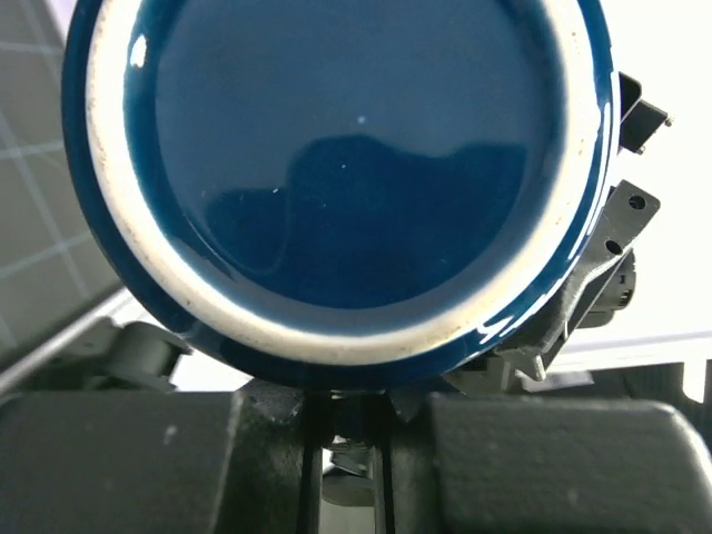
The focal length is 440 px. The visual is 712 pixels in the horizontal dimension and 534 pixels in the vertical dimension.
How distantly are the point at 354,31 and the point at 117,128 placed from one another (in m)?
0.041

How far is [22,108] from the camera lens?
0.477m

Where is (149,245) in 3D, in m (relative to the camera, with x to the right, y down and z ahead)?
(-0.033, -0.004, 0.070)

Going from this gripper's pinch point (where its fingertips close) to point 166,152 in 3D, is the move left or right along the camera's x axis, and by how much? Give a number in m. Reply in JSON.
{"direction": "left", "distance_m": 0.028}

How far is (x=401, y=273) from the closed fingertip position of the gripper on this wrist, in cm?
7.6

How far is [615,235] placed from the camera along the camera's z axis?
0.188m

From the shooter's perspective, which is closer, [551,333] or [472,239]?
[472,239]

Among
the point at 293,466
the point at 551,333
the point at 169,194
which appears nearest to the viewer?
the point at 293,466

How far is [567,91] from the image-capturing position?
0.070 meters

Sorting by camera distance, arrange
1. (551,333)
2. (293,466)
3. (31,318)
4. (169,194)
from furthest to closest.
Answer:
(31,318)
(551,333)
(169,194)
(293,466)

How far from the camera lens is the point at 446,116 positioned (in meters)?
0.074

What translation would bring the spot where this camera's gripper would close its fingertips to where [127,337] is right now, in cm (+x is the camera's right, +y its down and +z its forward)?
(-22.0, 4.8, 27.3)

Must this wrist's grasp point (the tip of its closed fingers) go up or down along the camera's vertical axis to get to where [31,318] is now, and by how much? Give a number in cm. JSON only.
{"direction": "down", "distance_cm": 3.3}

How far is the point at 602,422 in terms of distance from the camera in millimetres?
33

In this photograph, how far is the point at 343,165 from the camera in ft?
0.245

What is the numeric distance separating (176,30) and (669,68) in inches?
24.81

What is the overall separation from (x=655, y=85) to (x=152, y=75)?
2.074ft

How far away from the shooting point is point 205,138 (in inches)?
2.83

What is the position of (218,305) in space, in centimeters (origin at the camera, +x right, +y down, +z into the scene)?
(-2.3, 0.6, 7.1)

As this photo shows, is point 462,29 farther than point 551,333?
No

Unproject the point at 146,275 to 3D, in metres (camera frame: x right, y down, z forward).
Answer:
(-0.034, 0.001, 0.070)

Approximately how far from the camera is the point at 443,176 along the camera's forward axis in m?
0.075

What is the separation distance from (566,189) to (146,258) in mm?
69

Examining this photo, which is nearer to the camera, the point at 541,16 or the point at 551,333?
the point at 541,16

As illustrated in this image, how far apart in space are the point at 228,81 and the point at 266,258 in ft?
0.098

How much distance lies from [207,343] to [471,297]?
1.75 inches

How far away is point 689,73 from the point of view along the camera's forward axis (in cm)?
51.2
